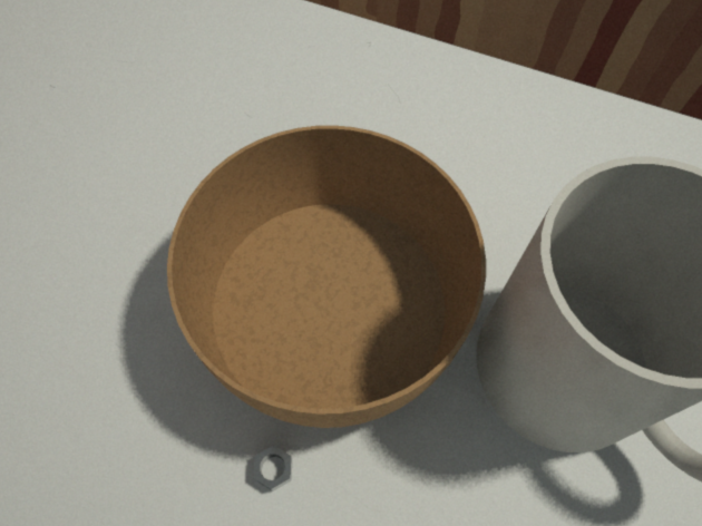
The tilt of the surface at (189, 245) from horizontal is 87°.
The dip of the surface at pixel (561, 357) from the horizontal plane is 90°.
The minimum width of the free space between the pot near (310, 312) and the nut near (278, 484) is 12 millimeters.
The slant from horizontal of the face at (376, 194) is 78°.
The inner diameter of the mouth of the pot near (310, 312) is 128 millimeters.
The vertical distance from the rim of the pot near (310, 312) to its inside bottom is 57 millimeters.
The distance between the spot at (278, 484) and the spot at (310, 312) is 80 millimeters.
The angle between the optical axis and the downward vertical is 25°.
